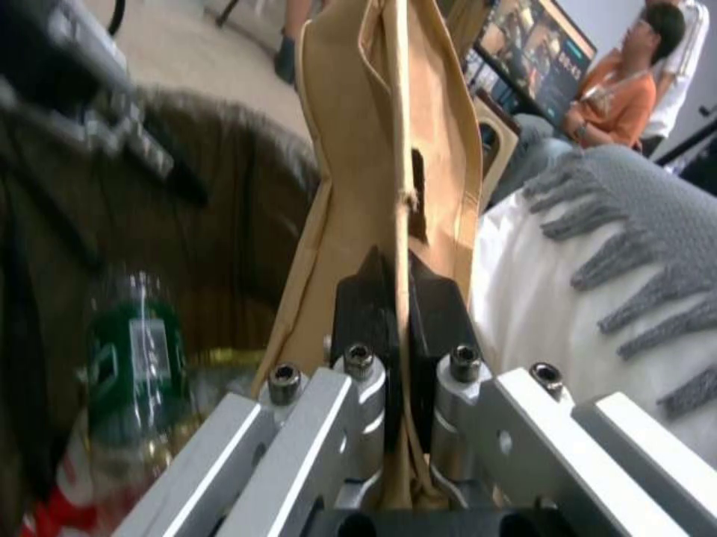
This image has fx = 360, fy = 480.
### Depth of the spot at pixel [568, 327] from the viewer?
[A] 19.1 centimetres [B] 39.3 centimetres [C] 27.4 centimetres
[B] 39.3 centimetres

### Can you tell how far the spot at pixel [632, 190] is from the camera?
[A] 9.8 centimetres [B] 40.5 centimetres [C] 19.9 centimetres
[B] 40.5 centimetres

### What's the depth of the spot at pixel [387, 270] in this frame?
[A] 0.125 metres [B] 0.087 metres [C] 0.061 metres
[A] 0.125 metres

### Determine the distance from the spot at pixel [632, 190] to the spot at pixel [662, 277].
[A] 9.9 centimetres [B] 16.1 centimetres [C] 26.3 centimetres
[A] 9.9 centimetres

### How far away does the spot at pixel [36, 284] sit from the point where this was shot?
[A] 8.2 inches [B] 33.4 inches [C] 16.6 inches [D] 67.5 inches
[A] 8.2 inches

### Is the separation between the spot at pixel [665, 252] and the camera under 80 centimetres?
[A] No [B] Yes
[B] Yes

